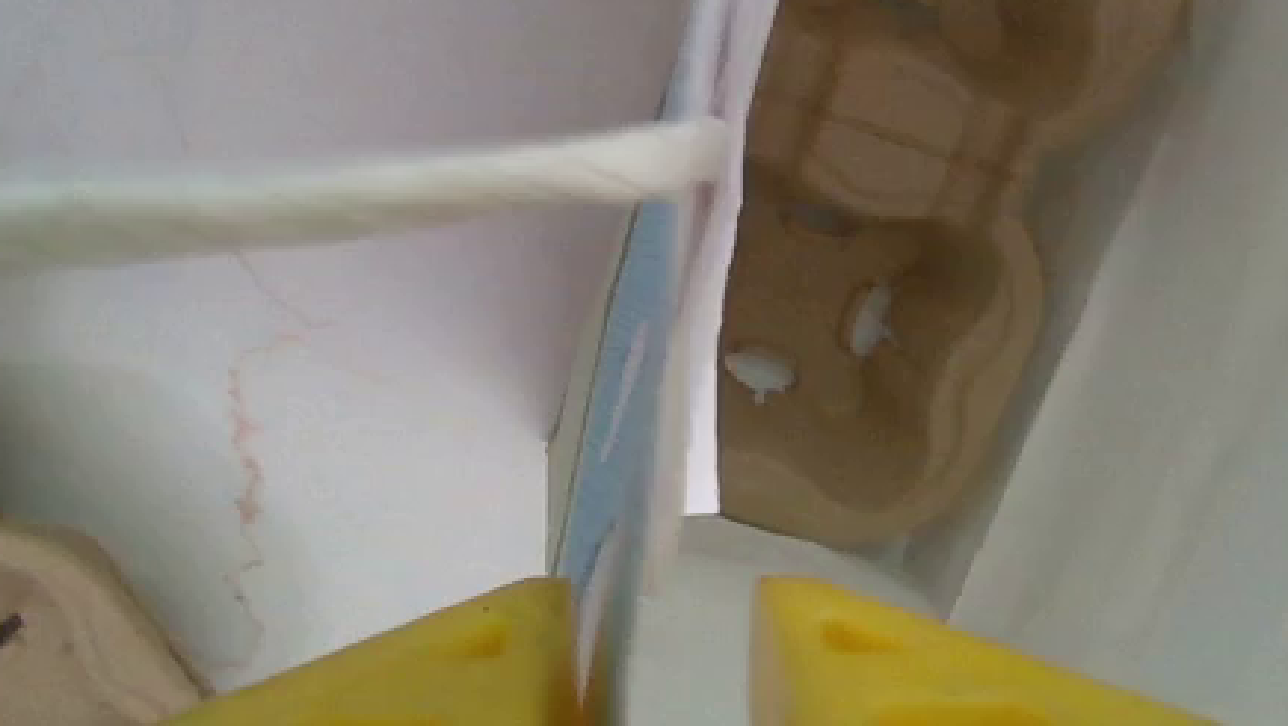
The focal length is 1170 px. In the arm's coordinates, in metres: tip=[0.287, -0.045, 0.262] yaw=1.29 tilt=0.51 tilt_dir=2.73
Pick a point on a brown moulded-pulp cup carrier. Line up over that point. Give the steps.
Brown moulded-pulp cup carrier: pixel (943, 84)
Where the gripper would land: (604, 370)
Error right in the image ≈ 0.081 m
Error up in the image ≈ 0.072 m
Image right, in the arm's axes = (cos(yaw), sin(yaw)) = (cos(1.29), sin(1.29)) = (0.277, 0.961)
Image up, in the arm's axes = (-sin(yaw), cos(yaw)) = (-0.961, 0.277)
Move = error right * image right + error up * image up = 0.081 * (0.277, 0.961) + 0.072 * (-0.961, 0.277) = (-0.047, 0.098) m
New position = tip + move = (0.287, -0.045) + (-0.047, 0.098) = (0.240, 0.053) m
Distance to move = sqrt((-0.047)^2 + 0.098^2) = 0.109 m
Already lined up (within 0.02 m)? 0.109 >= 0.02, so no
